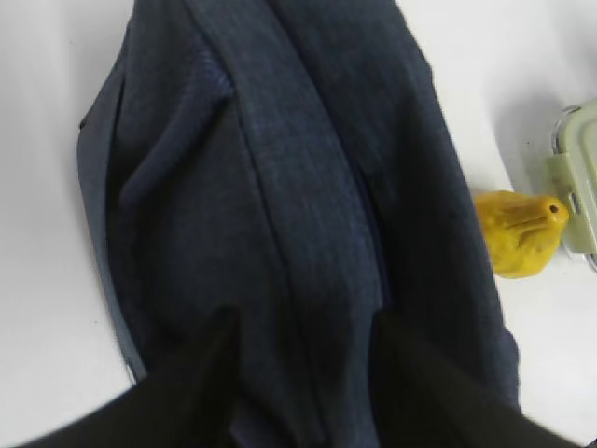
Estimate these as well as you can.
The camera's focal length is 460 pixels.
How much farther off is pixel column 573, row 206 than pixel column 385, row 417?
289 millimetres
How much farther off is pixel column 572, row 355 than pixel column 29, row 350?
144 millimetres
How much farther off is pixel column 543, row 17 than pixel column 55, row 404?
211 millimetres
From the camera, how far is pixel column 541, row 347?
405 millimetres
